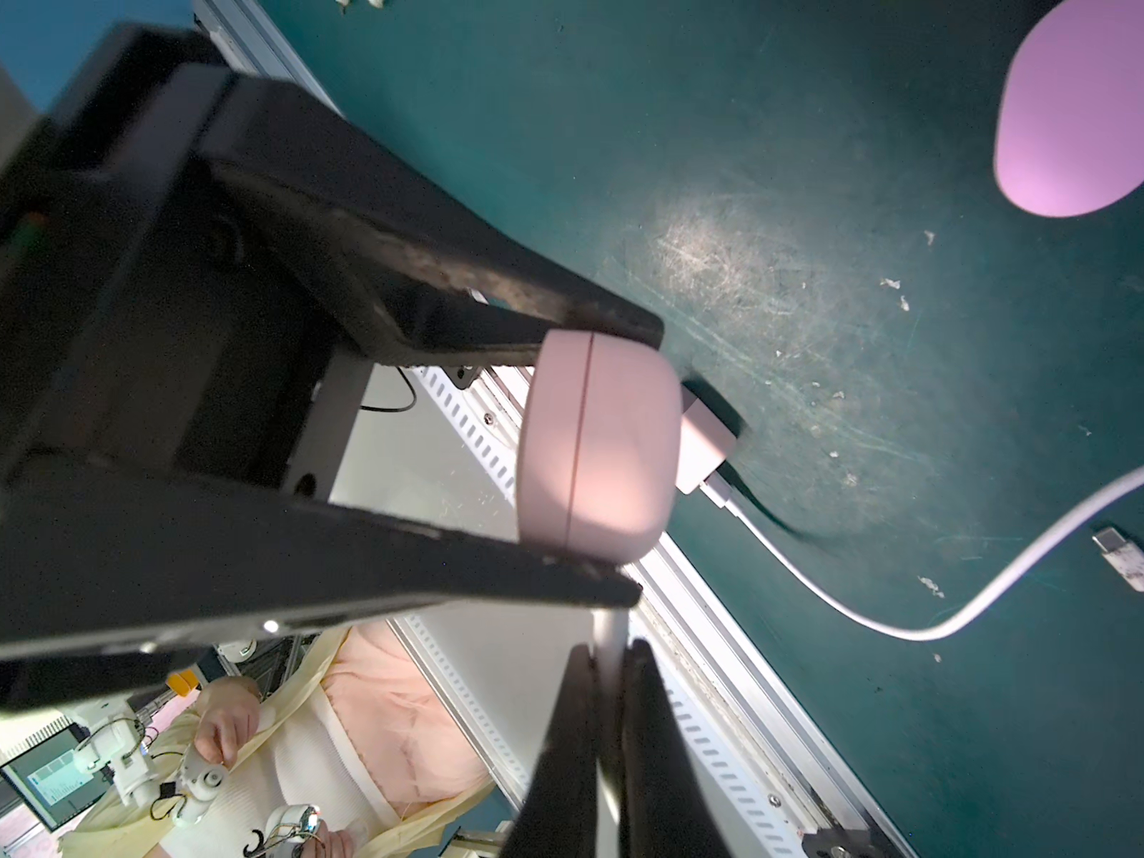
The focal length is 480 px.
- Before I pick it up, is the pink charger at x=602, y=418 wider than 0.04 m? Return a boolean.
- False
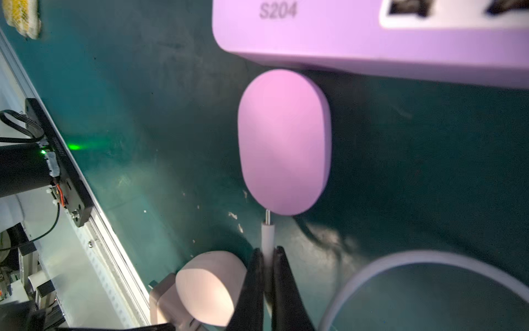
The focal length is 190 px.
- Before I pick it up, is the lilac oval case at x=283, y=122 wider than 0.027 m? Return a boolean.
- True
